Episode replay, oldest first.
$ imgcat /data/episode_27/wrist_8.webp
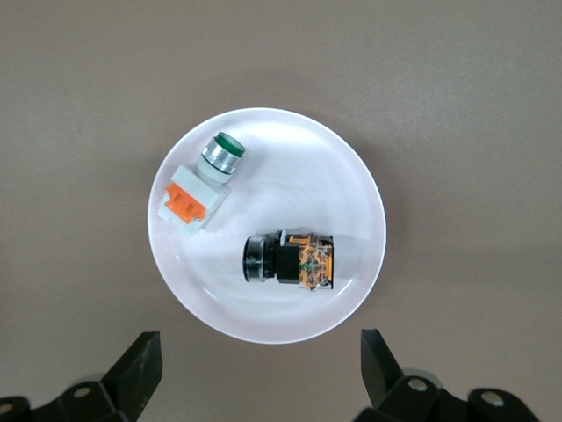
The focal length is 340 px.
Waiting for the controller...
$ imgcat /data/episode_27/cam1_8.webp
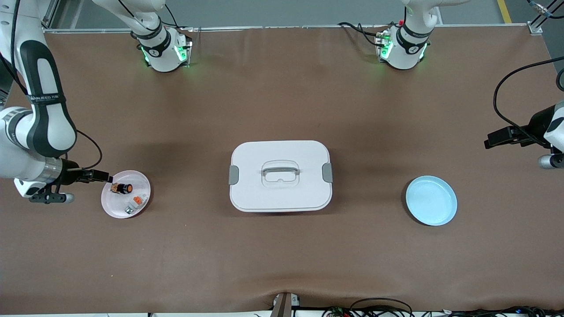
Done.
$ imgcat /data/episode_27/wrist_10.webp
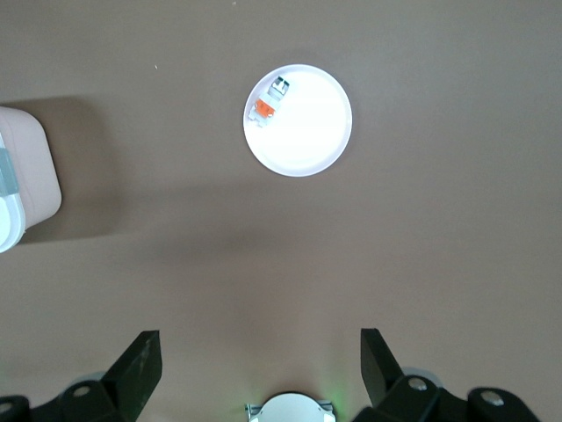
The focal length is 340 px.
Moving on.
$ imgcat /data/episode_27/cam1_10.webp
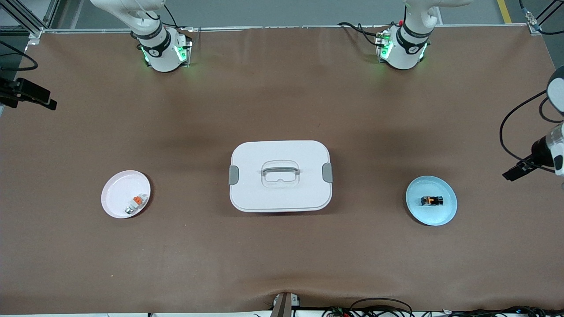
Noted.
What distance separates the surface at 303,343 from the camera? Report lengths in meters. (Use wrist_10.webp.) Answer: 0.696 metres.
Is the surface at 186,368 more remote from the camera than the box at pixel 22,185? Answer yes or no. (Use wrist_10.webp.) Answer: Yes.
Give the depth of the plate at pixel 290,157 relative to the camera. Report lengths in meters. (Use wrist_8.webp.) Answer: 0.256 metres.
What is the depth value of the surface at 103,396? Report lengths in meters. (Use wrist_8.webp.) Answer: 0.102 metres.
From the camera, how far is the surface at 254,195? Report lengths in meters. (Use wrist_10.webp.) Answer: 0.625 metres.
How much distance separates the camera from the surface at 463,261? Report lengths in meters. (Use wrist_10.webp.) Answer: 0.645 metres.
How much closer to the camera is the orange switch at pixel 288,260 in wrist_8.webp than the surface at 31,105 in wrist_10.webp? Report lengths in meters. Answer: 0.349 metres.
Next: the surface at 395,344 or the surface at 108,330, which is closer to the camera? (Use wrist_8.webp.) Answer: The surface at 395,344.
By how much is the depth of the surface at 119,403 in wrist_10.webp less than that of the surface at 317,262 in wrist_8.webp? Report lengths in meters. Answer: 0.132 metres.
